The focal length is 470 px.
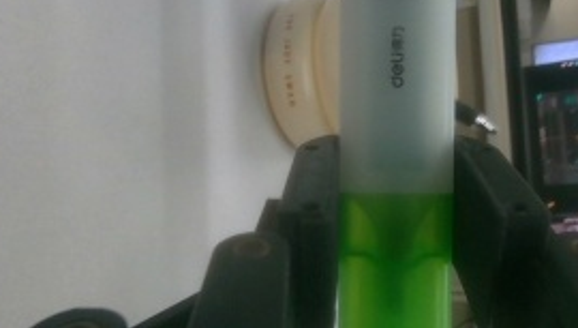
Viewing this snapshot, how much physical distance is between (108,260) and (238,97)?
4.29 inches

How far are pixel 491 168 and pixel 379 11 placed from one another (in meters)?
0.034

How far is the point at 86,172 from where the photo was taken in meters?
0.168

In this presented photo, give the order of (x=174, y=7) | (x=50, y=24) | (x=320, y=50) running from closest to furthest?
1. (x=50, y=24)
2. (x=174, y=7)
3. (x=320, y=50)

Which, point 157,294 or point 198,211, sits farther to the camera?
point 198,211

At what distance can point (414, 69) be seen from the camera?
8.1cm

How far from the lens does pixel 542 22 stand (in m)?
3.391

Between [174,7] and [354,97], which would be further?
[174,7]

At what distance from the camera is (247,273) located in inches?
2.57

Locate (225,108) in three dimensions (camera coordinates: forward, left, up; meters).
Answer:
(0.239, 0.031, 0.028)

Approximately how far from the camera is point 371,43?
0.082m

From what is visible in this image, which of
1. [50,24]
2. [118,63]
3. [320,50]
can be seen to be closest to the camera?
[50,24]

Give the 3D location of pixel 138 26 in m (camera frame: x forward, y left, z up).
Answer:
(0.189, 0.058, 0.054)

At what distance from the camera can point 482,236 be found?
72 millimetres

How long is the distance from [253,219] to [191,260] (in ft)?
0.171

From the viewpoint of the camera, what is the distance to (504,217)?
0.216 feet

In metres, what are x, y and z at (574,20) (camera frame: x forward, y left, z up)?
(3.299, -2.222, 1.116)

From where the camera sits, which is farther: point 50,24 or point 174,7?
point 174,7

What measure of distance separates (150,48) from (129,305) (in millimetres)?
99

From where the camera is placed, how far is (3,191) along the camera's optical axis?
0.143m

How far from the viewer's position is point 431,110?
0.266ft

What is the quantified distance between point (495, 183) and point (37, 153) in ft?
0.444
